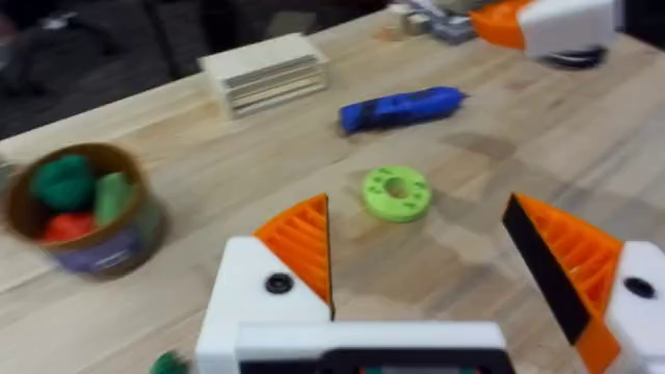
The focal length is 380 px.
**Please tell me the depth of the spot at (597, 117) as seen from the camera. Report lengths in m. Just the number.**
0.634

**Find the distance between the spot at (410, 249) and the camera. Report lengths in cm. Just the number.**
47.2

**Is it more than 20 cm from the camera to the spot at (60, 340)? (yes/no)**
yes

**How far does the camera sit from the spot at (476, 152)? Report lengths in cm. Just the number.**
57.9

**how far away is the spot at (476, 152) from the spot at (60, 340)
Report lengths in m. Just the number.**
0.582

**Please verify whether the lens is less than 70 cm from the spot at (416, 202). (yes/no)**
yes

